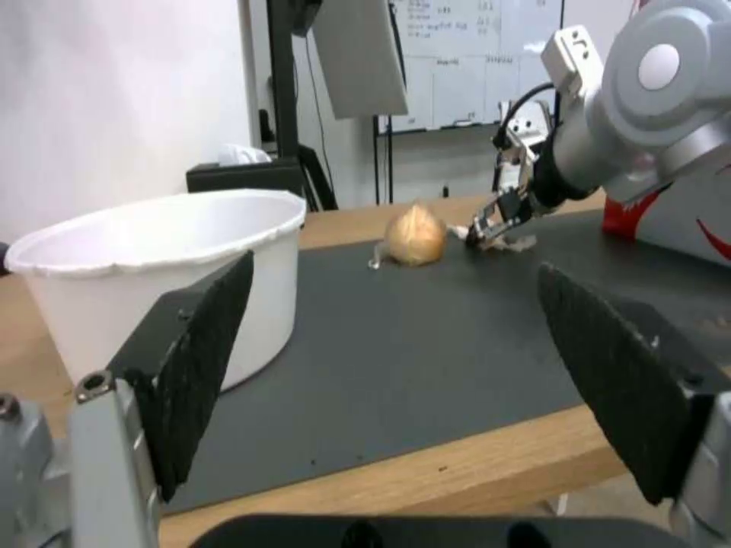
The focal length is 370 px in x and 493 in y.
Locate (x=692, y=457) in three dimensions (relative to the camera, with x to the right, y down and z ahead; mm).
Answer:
(66, 27, 73)

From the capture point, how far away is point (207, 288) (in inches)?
4.14

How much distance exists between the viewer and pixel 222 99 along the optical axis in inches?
29.31

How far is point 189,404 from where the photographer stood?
91mm

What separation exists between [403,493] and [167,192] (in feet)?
2.378

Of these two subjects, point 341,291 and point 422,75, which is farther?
point 422,75

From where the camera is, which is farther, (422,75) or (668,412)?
(422,75)

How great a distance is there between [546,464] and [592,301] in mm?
163

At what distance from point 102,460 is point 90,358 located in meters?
0.256

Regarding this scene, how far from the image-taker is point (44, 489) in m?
0.071

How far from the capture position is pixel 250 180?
672 mm

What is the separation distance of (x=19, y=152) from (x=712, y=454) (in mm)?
956

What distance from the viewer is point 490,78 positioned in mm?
2961

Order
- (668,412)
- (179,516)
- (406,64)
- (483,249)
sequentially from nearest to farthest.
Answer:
(668,412) → (179,516) → (483,249) → (406,64)

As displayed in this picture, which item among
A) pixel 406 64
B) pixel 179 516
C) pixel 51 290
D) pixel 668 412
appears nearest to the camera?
pixel 668 412

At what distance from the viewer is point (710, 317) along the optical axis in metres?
0.351

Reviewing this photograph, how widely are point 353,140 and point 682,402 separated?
9.993 ft

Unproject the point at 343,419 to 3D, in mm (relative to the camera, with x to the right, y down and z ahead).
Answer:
(-15, 77, 262)

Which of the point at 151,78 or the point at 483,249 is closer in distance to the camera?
the point at 483,249

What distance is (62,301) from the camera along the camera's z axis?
0.818 ft

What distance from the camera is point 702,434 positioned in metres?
0.072

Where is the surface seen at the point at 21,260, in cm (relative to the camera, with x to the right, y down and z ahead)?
(-24.9, -0.8, 26.5)

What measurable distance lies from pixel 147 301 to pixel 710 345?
45.0 centimetres
